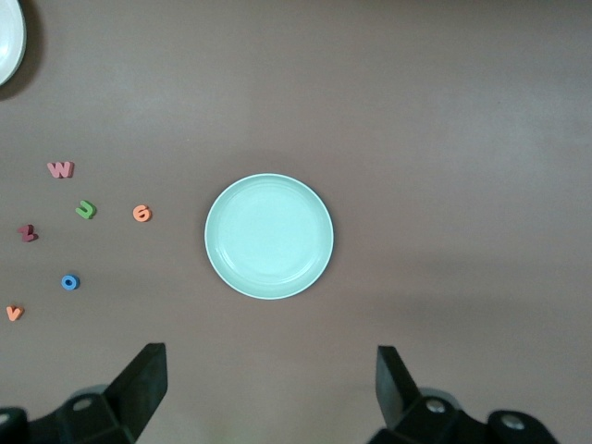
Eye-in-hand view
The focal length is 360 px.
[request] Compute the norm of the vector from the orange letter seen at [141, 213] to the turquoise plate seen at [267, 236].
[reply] roughly 8.0 in
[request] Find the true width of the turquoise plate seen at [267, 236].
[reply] roughly 7.9 in
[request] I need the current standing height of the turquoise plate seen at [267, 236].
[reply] roughly 0.8 in
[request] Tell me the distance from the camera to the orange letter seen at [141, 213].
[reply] roughly 22.4 in
